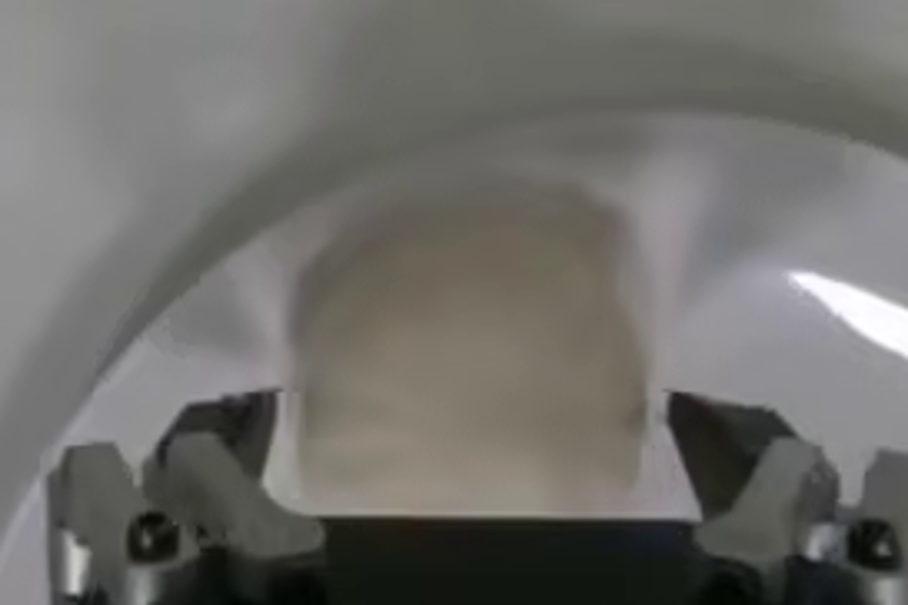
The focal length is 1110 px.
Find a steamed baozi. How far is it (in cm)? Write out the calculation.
Pixel: (470, 340)
Edges: (294, 347), (646, 347)
Apparent size = 646 - 294 = 352 px
True size ~ 8.2 cm
Depth = focal length * true size / apparent size = 1110 * 8.2 / 352 = 25.9 cm
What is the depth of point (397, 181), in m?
0.248
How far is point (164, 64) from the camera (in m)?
0.268
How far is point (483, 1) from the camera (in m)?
0.274
